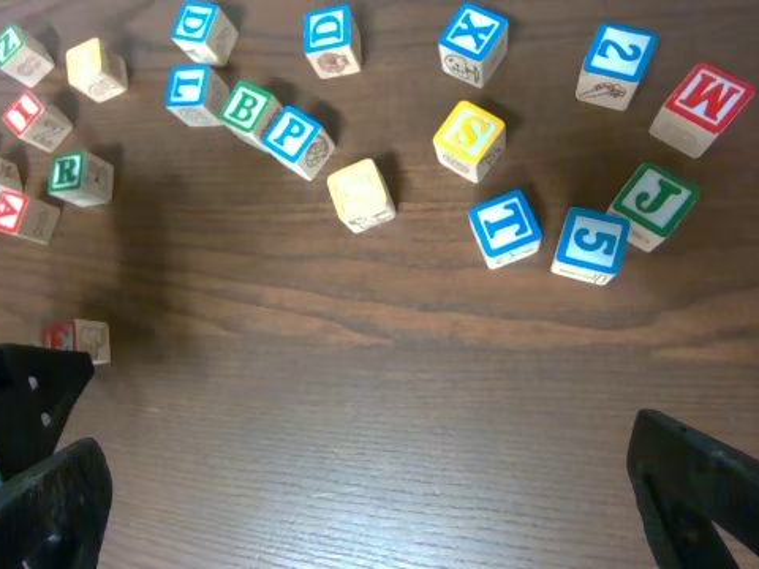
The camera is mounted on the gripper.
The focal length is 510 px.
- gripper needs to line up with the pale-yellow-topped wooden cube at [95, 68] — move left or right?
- left
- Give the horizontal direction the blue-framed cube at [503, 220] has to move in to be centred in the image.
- left
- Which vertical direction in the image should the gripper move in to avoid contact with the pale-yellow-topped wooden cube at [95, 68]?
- down
